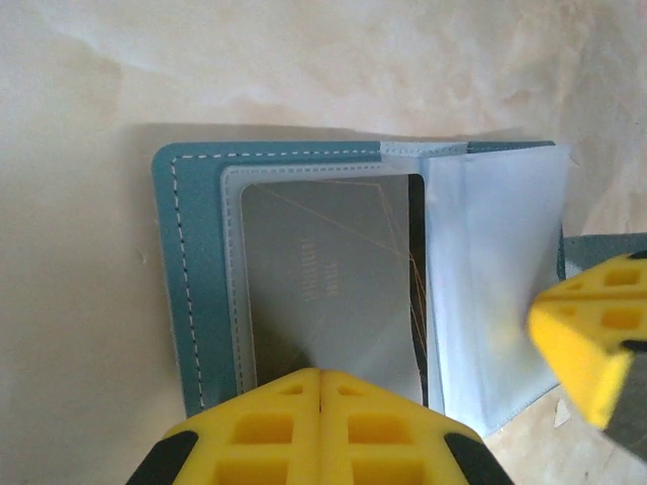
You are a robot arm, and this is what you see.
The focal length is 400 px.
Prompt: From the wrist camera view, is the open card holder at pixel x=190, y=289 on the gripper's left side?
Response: Yes

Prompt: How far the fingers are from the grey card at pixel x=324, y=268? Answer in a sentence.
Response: Distance is 2.9 cm.

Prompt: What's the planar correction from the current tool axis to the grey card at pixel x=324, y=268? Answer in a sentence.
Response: Go 0.1 cm right and 2.3 cm up.

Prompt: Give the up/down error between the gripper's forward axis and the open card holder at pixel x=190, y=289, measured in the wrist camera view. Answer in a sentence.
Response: It's 2.7 cm up.

